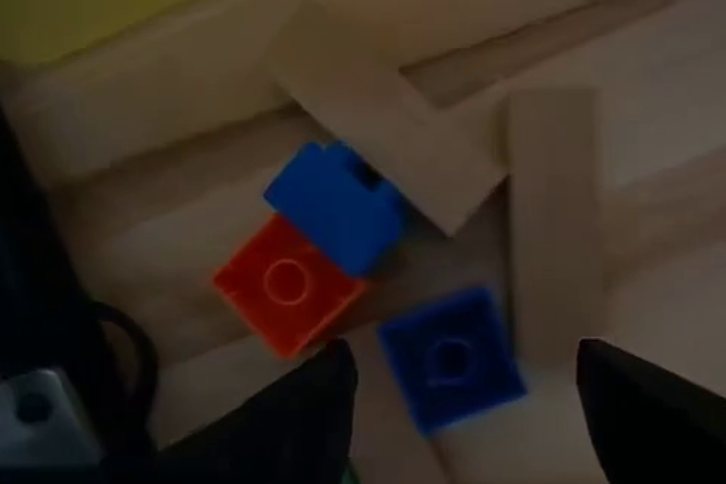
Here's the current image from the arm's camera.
(1) Starting a slow upward pan at the bottom of the picture, which would a viewer see before the other: the plain wooden block at (347, 87) or the small blue block at (444, 343)?
a: the small blue block
b: the plain wooden block
Solution: a
(2) In OpenGL-style texture coordinates with v = 0 at the bottom of the image, which has the greater v, the small blue block at (444, 343) or the plain wooden block at (347, 87)?
a: the plain wooden block
b: the small blue block
Solution: a
